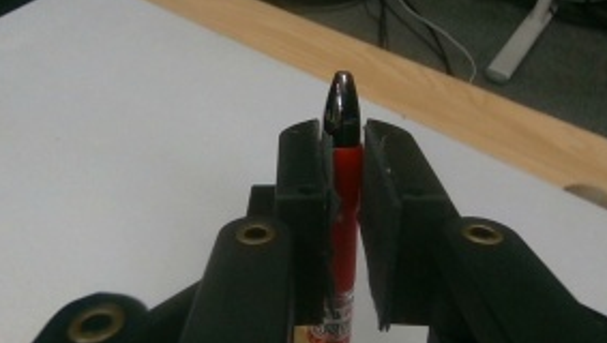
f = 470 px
Measured from the camera, the spot at [153, 48] is 43.1 cm away.
The spot at [24, 46] has a depth from the camera of 43.0 cm.
Checking the spot at [114, 26] against the spot at [312, 101], the one with less depth is the spot at [312, 101].
The camera depth at the spot at [412, 179] is 8.2 cm.
The camera is separated from the spot at [438, 170] by 34.4 cm.
Between the spot at [153, 48] and the spot at [412, 179], the distance is 40.2 cm.
